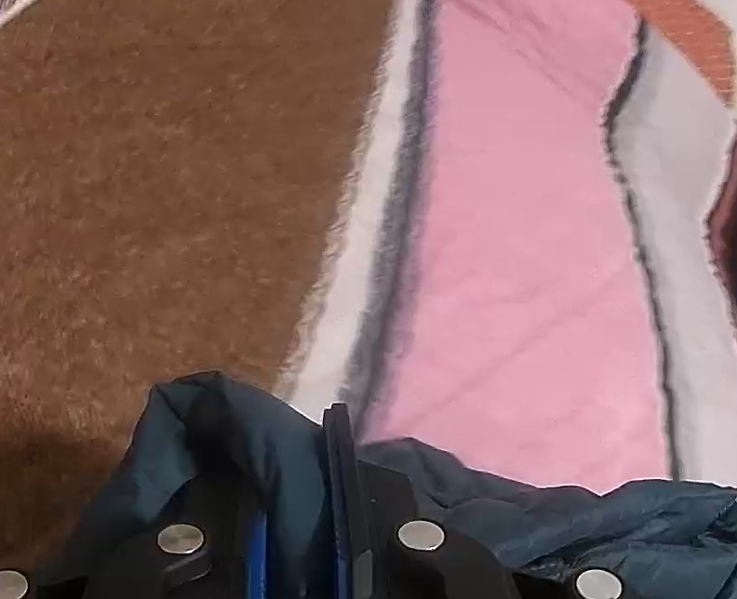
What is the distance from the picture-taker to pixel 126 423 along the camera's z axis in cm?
21.9

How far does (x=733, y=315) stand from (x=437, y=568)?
3.015ft

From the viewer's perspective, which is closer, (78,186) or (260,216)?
(78,186)

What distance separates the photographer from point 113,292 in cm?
24.3

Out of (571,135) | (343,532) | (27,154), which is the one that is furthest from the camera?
(571,135)

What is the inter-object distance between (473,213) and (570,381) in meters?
0.149

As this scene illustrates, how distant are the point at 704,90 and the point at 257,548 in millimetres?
1100

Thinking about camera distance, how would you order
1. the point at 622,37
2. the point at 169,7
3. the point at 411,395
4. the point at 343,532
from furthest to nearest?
the point at 622,37, the point at 169,7, the point at 411,395, the point at 343,532

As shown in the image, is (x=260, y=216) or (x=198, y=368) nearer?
(x=198, y=368)

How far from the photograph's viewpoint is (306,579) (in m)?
0.091

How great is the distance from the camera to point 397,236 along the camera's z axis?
1.227 ft

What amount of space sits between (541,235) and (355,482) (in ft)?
1.434

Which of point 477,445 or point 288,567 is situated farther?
point 477,445

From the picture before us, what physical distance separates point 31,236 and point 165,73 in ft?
0.508

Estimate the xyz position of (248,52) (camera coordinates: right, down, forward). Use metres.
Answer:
(-0.084, -0.181, 0.388)

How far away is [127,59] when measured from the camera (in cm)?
31.4

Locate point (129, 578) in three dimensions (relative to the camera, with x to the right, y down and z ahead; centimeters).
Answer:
(-3.0, 3.7, 6.5)

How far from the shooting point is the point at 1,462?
0.592 feet

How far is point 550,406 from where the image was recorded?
15.06 inches

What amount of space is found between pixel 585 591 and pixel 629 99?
0.916m

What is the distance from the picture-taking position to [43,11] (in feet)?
0.958

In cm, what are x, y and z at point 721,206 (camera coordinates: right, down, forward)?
(66.7, -16.7, 92.3)

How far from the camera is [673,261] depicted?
27.39 inches
